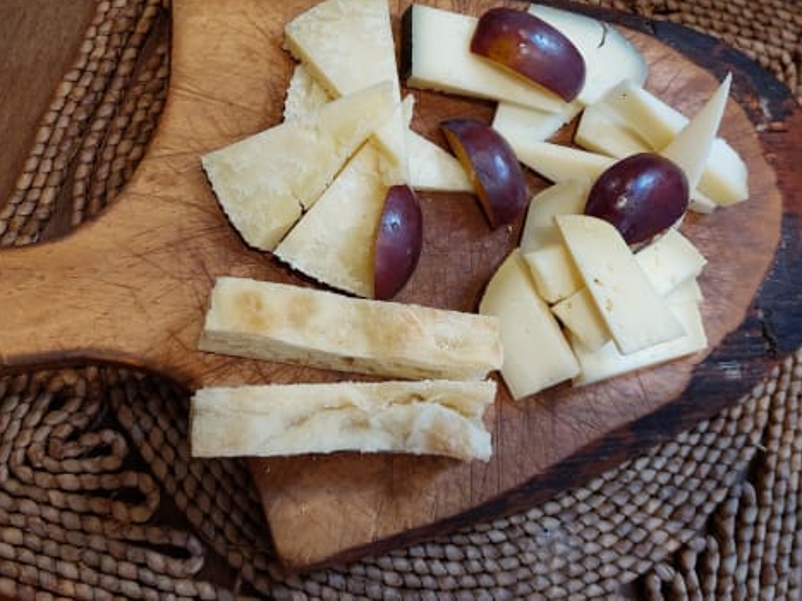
what is distance of the triangular cheese wedge located at [354, 55] to the camera
Options: 22.6 centimetres | 80.5 centimetres | 42.6 centimetres
42.6 centimetres
Depth of the halved red grape located at [397, 241] from the viewer?
Options: 18.4 centimetres | 39.5 centimetres | 85.1 centimetres | 8.5 centimetres
39.5 centimetres
i need the depth for pixel [656, 136]
Options: 42.9 centimetres | 90.9 centimetres | 62.5 centimetres
42.9 centimetres
